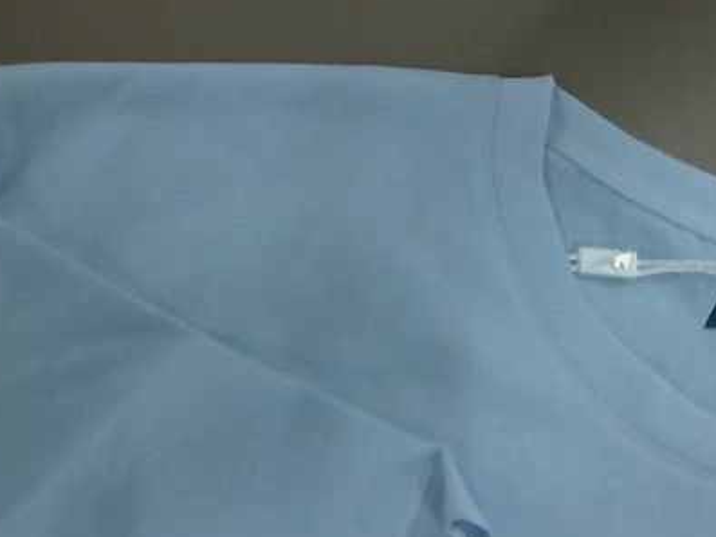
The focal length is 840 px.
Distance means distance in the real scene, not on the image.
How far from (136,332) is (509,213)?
10.9 centimetres

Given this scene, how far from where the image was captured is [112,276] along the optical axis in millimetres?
218

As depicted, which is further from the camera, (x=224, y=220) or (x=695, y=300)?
(x=695, y=300)

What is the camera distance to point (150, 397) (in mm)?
212

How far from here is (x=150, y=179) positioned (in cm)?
22.7

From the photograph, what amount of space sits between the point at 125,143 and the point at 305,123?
49 millimetres

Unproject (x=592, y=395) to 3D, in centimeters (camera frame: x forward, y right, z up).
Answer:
(23.5, 6.6, -3.6)

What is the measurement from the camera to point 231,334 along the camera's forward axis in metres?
0.220

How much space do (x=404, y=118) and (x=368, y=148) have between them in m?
0.015

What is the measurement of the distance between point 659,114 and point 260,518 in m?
0.173

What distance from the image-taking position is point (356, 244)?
9.17 inches

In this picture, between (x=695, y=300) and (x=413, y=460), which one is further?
(x=695, y=300)

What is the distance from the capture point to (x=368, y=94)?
0.807 ft

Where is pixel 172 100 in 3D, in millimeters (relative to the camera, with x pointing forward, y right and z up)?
(234, -51, 47)

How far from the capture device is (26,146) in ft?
0.731

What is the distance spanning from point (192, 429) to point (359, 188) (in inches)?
3.11

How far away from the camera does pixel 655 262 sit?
0.819 feet

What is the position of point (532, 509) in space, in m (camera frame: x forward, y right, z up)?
(0.223, 0.046, -0.063)

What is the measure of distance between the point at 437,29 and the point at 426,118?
0.031 m

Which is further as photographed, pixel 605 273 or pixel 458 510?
pixel 605 273

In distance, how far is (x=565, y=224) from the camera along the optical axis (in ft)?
0.812
